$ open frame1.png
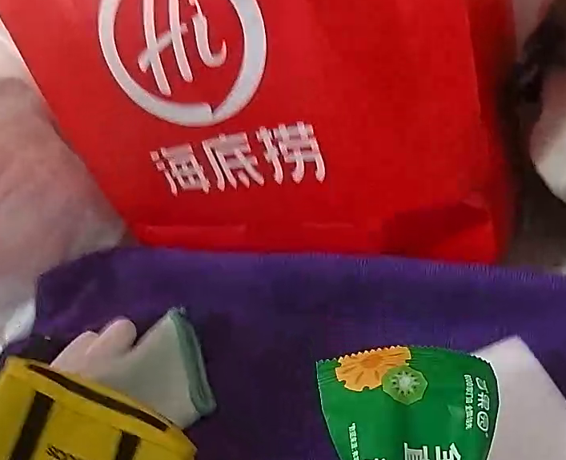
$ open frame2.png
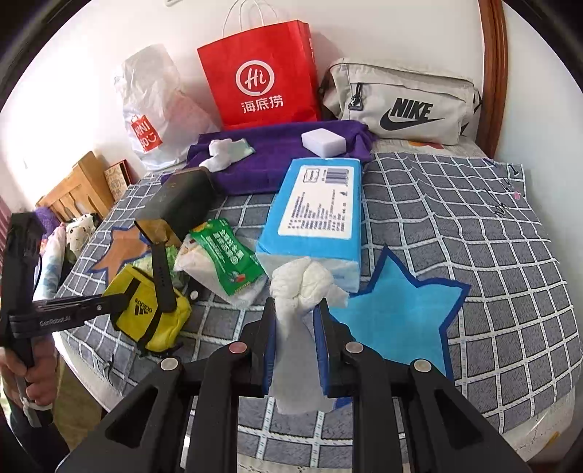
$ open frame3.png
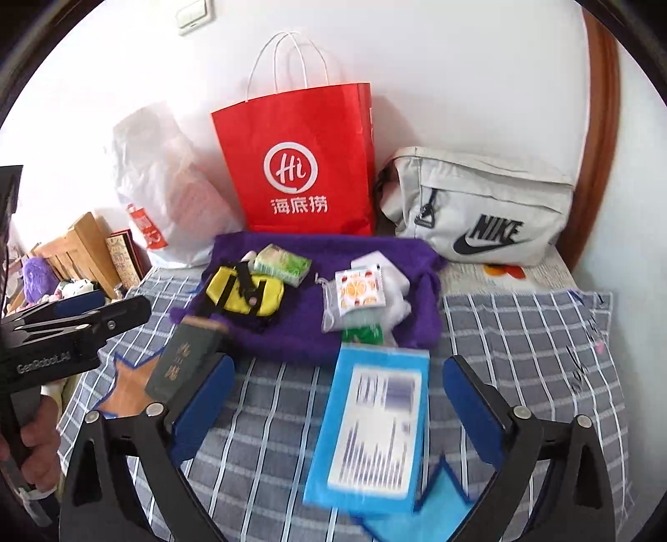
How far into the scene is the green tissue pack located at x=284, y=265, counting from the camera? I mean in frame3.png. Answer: 36.9 centimetres
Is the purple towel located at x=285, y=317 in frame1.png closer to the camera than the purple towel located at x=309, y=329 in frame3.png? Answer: Yes
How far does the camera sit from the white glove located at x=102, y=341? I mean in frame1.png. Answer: 24.9 centimetres
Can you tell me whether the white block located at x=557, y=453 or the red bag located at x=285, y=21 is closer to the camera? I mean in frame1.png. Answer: The white block
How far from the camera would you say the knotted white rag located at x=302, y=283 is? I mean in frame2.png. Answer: 11.6 centimetres
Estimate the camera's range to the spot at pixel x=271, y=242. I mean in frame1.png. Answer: 25.5 centimetres
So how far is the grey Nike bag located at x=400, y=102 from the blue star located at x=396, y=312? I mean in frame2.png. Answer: 40.1 centimetres
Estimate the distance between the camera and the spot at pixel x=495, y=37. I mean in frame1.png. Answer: 18.2 centimetres
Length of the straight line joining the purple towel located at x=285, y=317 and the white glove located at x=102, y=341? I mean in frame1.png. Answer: 10.0 centimetres
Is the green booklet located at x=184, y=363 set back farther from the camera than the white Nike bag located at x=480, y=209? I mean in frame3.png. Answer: No
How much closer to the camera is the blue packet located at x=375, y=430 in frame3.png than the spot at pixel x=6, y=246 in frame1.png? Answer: 10.5 centimetres
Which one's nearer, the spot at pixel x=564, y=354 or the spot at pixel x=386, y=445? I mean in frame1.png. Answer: The spot at pixel x=386, y=445
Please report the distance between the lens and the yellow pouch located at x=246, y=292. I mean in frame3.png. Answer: 34.3 centimetres
